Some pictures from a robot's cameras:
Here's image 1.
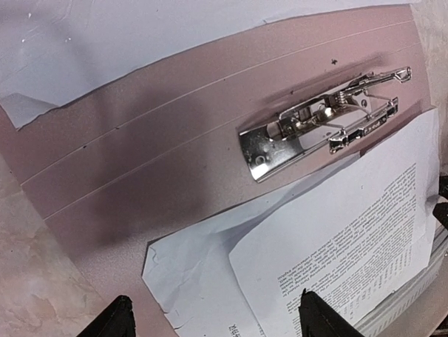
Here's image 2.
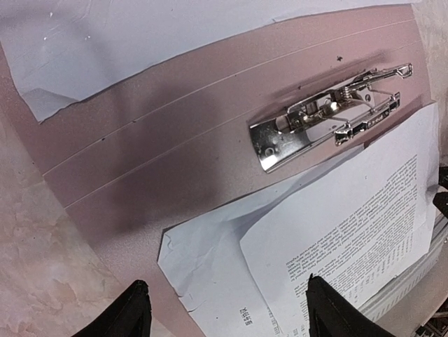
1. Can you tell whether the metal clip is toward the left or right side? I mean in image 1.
right
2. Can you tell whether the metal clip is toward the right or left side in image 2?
right
